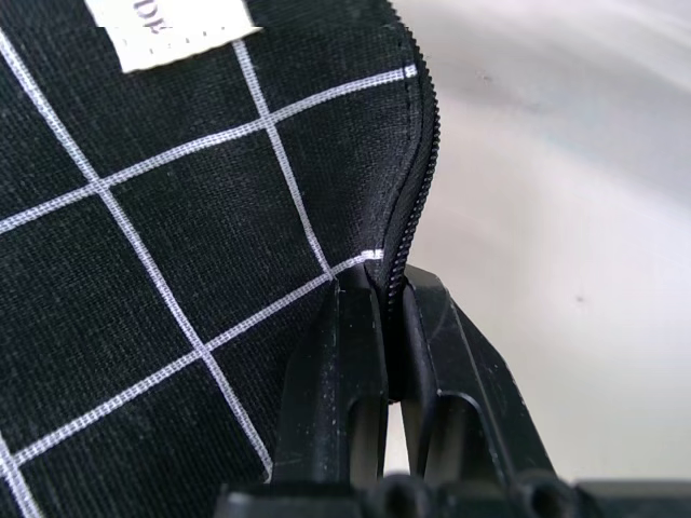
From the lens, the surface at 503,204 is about 0.138 m away.
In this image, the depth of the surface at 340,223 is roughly 0.098 m.
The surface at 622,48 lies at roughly 0.200 m from the camera.
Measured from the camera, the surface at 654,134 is 0.176 m away.
